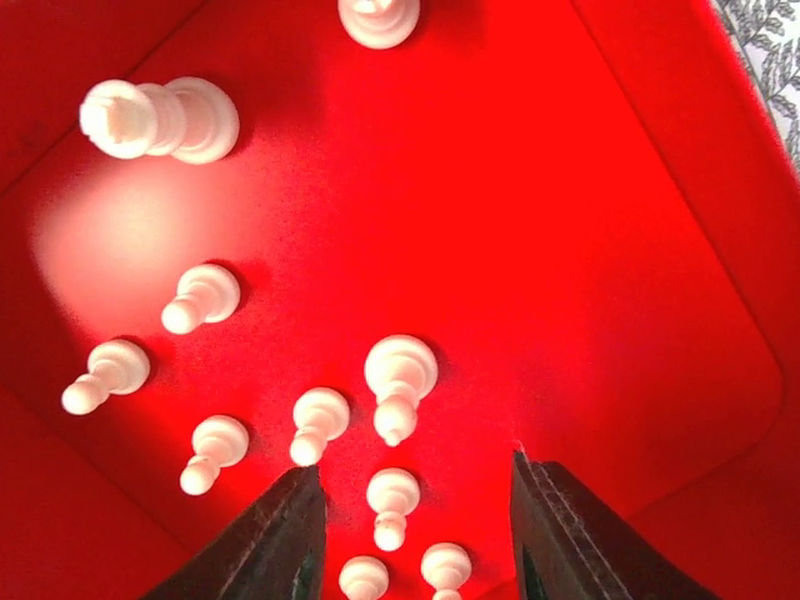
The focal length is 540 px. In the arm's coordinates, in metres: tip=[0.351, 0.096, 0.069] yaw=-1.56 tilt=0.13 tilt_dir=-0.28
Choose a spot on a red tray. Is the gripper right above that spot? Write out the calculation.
Red tray: pixel (506, 188)
Going straight down, the gripper lands at: (425, 394)
Error right in the image ≈ 0.022 m
Error up in the image ≈ 0.048 m
Image right, in the arm's axes = (cos(yaw), sin(yaw)) = (cos(-1.56), sin(-1.56)) = (0.011, -1.000)
Image up, in the arm's axes = (-sin(yaw), cos(yaw)) = (1.000, 0.011)
Move = error right × image right + error up × image up = 0.022 × (0.011, -1.000) + 0.048 × (1.000, 0.011) = (0.048, -0.021) m
New position = tip + move = (0.351, 0.096) + (0.048, -0.021) = (0.399, 0.075) m
Length of the move = √(0.048² + (-0.021)²) = 0.052 m
Lined up (within 0.02 m)? 0.052 ≥ 0.02, so no
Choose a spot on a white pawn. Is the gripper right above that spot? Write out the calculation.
White pawn: pixel (119, 365)
Going straight down, the gripper lands at: (425, 394)
Error right in the image ≈ -0.083 m
Error up in the image ≈ 0.003 m
Image right, in the arm's axes = (cos(yaw), sin(yaw)) = (cos(-1.56), sin(-1.56)) = (0.011, -1.000)
Image up, in the arm's axes = (-sin(yaw), cos(yaw)) = (1.000, 0.011)
Move = error right × image right + error up × image up = -0.083 × (0.011, -1.000) + 0.003 × (1.000, 0.011) = (0.002, 0.083) m
New position = tip + move = (0.351, 0.096) + (0.002, 0.083) = (0.353, 0.179) m
Length of the move = √(0.002² + 0.083²) = 0.083 m
Lined up (within 0.02 m)? 0.083 ≥ 0.02, so no
